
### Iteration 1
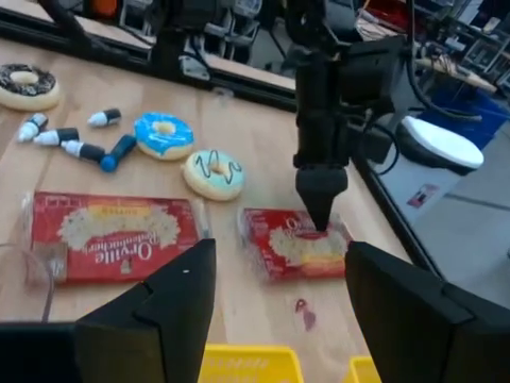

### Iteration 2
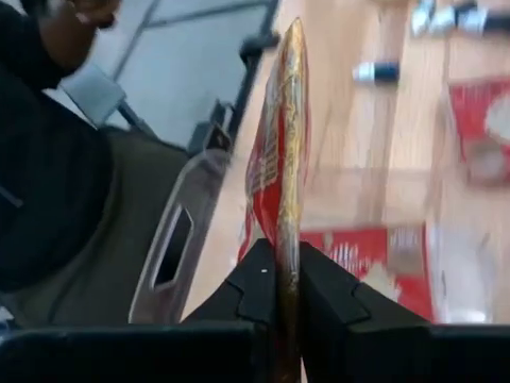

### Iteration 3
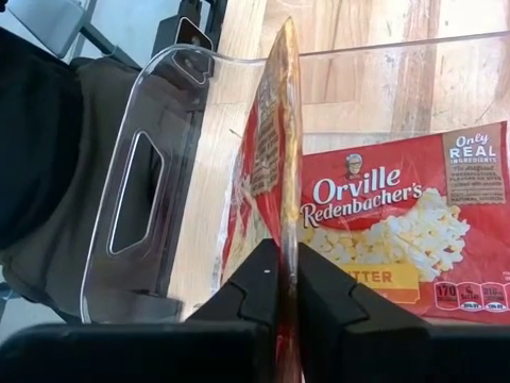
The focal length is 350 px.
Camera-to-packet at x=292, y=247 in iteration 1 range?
40.7 cm.

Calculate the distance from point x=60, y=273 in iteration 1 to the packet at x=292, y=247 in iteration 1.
24.3 cm.

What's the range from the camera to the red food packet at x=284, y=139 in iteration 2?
9.9 cm.

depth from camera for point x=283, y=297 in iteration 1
37.4 cm.

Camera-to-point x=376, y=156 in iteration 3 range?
21.1 cm.

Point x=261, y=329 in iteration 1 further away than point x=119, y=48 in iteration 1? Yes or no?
No.

